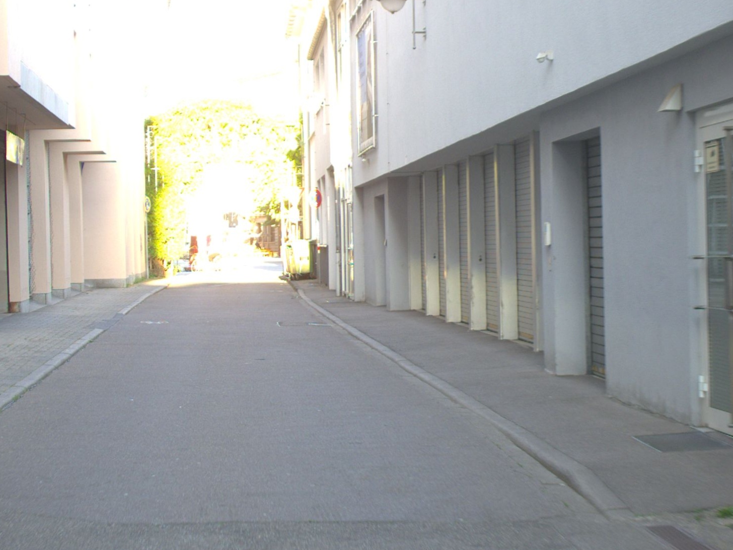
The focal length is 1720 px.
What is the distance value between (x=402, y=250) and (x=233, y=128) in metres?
34.9

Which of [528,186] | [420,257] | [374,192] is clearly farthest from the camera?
[374,192]

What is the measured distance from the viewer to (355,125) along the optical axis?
43.0 meters

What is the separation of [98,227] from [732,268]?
3745 cm

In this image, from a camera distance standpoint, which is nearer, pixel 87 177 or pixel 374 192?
pixel 374 192

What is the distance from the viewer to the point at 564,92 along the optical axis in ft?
53.3

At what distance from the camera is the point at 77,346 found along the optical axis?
23518 mm

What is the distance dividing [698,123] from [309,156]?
5618 cm

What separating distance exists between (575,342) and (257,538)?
8.73 m

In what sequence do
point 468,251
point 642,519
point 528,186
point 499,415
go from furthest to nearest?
point 468,251, point 528,186, point 499,415, point 642,519

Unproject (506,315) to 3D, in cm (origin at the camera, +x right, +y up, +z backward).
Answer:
(208, -60, -2553)

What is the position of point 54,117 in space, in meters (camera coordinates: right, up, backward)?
(-5.72, 2.87, -31.49)

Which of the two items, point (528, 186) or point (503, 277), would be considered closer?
point (528, 186)

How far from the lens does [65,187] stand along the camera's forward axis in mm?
42441

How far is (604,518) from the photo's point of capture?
380 inches

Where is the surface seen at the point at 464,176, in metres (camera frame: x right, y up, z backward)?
(1.62, 1.61, -28.41)

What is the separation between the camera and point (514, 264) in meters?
23.0

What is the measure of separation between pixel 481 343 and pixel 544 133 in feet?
11.9

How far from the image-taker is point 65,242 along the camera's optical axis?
38.5m

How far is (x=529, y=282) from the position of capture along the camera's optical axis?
23.1 metres

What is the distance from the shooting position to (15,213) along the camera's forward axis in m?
33.0

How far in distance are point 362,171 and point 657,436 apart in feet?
97.5
